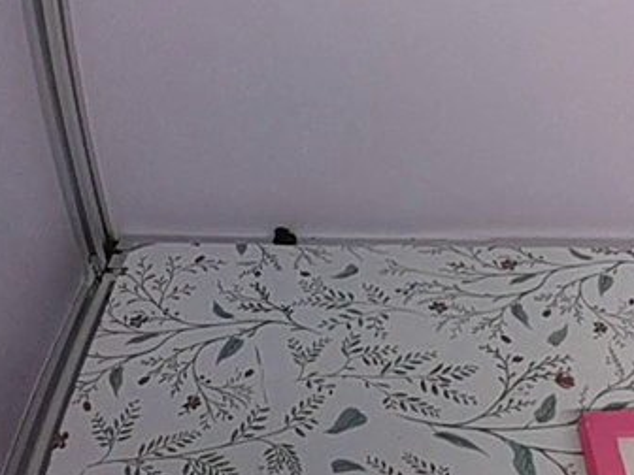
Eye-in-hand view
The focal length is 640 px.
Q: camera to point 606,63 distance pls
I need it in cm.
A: 51.3 cm
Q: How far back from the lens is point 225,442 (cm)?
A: 44.4 cm
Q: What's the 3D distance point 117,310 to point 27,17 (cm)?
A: 26.5 cm
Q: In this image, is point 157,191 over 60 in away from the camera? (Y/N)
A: N
